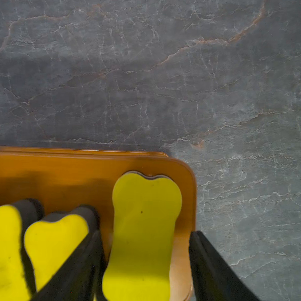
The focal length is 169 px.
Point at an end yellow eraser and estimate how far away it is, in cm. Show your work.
Location: (146, 198)
Opposite edges: (113, 235), (172, 242)
Span in the image = √((172 - 113)² + (242 - 235)²) = 59 px
Physical span ≈ 3.4 cm
Distance = focal length × physical span / span in the image = 169 × 3.4 / 59 = 9.7 cm
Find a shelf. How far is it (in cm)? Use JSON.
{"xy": [63, 176], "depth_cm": 11.6}
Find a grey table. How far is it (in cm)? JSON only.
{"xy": [135, 78], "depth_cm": 26.2}
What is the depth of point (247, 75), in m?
0.257
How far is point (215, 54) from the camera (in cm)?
25.8
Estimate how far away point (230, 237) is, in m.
0.254
